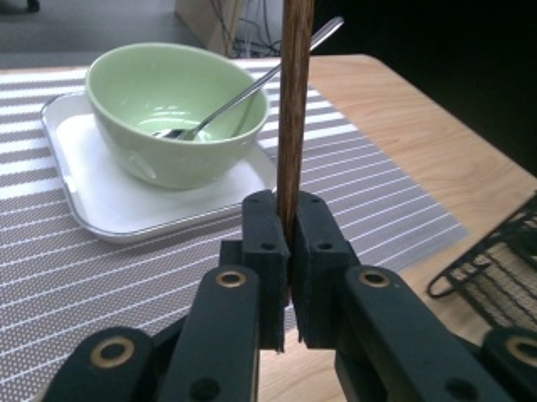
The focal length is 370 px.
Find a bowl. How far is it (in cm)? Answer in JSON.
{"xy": [158, 84], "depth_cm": 28.5}
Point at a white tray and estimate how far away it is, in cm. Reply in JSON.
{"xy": [128, 210], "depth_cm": 24.6}
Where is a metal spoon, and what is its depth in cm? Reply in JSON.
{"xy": [328, 29], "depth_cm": 26.5}
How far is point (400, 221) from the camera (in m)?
0.308
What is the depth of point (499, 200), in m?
0.368
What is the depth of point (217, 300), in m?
0.065
